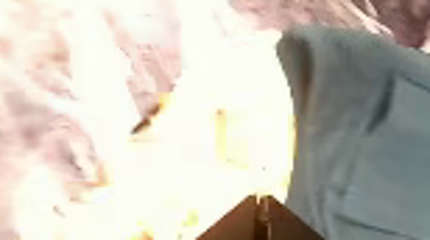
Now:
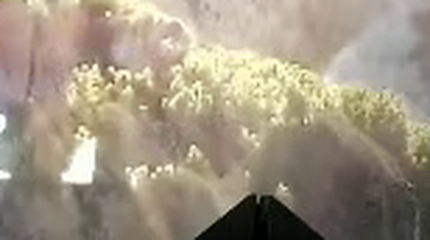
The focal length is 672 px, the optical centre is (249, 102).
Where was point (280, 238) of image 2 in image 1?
on the gripper
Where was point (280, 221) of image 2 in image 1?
on the gripper
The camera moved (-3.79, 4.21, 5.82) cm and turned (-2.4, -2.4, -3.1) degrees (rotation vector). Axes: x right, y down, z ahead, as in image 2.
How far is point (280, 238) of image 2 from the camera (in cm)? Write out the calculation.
Match in image 1: it moves with the camera, so can't triangulate
Depth ≈ 13.3 cm
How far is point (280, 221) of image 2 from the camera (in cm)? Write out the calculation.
Match in image 1: it moves with the camera, so can't triangulate
Depth ≈ 14.0 cm
